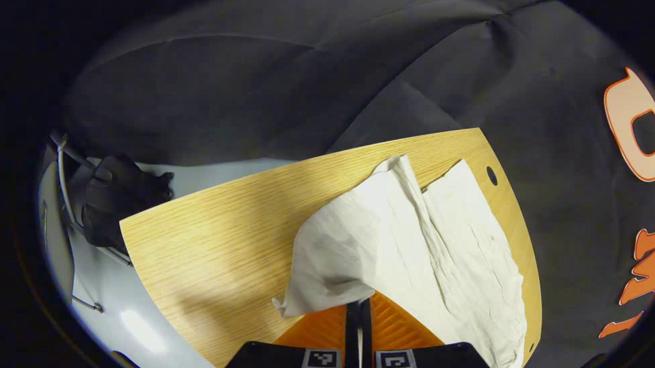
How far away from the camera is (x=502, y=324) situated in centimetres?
21.4

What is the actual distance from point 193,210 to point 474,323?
372 millimetres

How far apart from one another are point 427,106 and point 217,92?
1.754 feet

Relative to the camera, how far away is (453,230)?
0.250 m

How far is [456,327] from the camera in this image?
0.177 meters

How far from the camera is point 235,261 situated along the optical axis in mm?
141

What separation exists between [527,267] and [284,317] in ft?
2.119

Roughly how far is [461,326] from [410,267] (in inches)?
5.64

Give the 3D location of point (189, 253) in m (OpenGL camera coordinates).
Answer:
(-0.106, -0.055, -0.129)

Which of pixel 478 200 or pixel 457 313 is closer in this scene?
pixel 457 313

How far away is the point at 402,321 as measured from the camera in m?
0.083

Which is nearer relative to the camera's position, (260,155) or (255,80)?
(255,80)

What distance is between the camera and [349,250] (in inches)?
6.69

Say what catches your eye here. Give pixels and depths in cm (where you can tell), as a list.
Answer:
- cloth (413,236): 21.3 cm
- pale floor (131,330)

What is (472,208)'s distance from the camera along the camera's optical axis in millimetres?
298

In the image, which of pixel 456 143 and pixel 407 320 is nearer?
pixel 407 320

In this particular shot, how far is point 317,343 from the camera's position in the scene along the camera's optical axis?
6.9 cm

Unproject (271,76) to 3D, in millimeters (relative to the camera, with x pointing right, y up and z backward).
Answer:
(-133, 271, -414)
